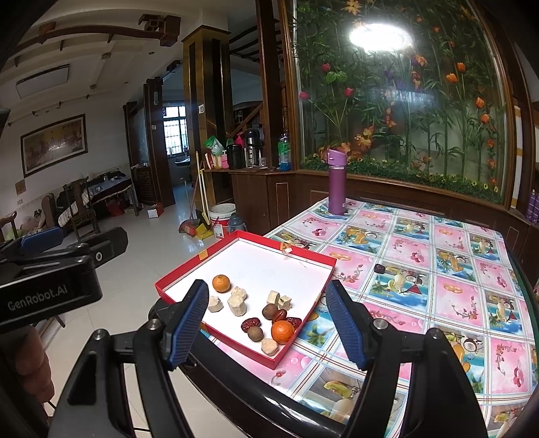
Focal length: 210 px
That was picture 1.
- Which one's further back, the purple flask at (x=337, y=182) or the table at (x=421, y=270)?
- the purple flask
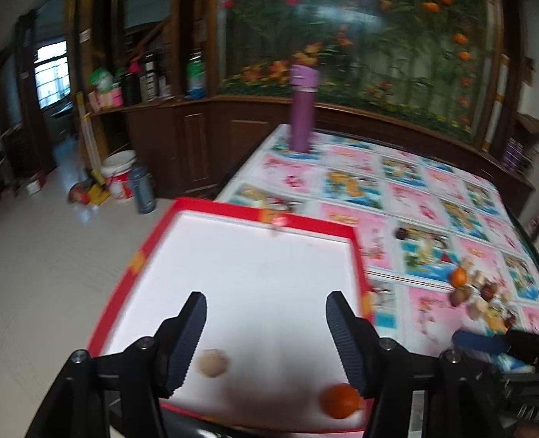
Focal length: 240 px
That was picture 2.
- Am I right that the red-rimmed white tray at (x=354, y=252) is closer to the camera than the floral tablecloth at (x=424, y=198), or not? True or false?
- true
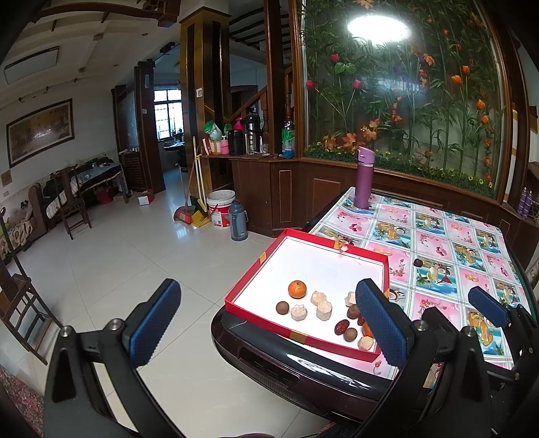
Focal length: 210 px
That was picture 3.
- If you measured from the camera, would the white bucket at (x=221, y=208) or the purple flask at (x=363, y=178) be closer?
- the purple flask
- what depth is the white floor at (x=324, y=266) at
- 0.43 metres
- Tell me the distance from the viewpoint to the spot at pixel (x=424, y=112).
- 0.99 metres
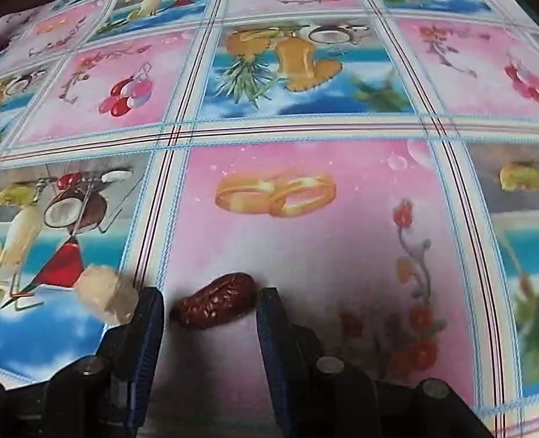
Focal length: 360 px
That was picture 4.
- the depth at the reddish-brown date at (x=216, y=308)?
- 0.12 metres
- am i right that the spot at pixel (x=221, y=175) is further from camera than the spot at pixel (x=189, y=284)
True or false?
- true
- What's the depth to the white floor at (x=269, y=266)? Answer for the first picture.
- 0.43 metres
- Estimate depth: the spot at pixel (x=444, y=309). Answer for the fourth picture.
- 0.12 metres
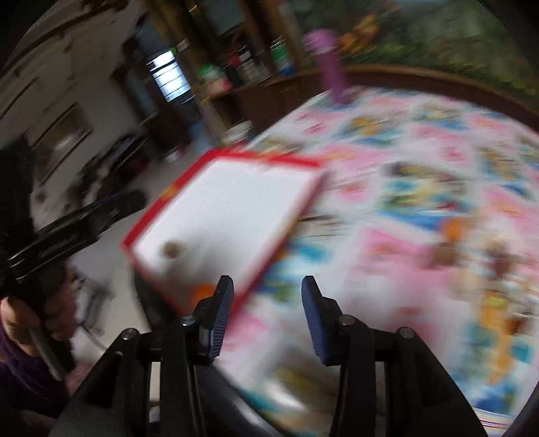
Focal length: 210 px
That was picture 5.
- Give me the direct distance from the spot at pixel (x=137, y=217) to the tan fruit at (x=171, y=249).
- 2.48 metres
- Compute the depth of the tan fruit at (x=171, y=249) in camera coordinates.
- 0.27 metres
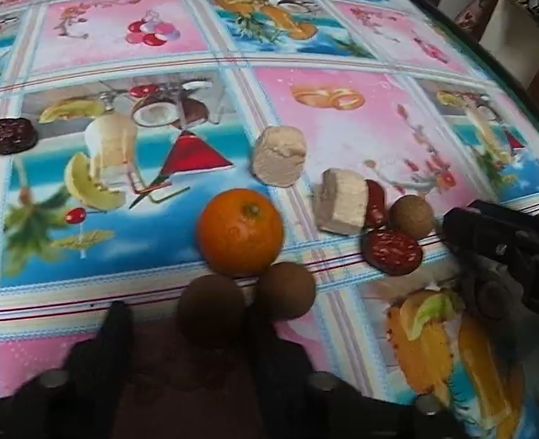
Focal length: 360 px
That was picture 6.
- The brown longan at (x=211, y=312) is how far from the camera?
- 0.11 metres
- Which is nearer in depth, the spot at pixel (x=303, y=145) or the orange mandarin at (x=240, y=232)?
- the orange mandarin at (x=240, y=232)
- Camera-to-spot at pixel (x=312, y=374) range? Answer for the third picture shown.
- 0.23 metres
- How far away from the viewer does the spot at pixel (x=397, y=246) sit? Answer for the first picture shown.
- 0.47 metres
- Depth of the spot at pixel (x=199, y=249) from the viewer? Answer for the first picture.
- 2.02 metres
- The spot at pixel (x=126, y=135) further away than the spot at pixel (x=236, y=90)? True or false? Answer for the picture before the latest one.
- true
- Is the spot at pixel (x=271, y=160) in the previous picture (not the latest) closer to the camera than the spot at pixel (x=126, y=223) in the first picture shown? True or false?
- true
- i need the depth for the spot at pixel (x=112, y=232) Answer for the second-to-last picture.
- 2.31 metres
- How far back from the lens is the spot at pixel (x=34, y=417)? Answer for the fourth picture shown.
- 0.06 metres
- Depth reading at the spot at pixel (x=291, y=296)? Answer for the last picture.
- 0.12 metres
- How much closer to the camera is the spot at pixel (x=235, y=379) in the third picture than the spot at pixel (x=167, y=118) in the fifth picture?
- 2.15 metres
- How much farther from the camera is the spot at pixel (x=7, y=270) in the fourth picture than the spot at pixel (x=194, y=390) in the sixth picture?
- 0.04 metres
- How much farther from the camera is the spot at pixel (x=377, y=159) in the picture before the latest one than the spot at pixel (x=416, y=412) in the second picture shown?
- 0.13 metres
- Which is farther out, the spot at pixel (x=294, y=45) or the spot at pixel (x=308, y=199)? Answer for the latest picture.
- the spot at pixel (x=294, y=45)
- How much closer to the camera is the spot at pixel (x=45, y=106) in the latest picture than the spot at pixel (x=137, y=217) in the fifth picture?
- 2.07 metres
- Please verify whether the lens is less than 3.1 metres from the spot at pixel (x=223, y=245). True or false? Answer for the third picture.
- true
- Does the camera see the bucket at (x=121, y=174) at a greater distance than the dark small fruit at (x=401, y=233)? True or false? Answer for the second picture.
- true
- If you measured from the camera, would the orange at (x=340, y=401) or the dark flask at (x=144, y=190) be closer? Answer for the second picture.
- the orange
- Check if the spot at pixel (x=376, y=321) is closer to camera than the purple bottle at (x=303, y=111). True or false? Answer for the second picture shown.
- true
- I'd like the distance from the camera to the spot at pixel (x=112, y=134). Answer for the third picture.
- 3.39 metres
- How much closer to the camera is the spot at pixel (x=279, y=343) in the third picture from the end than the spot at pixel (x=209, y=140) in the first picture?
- 1.83 metres
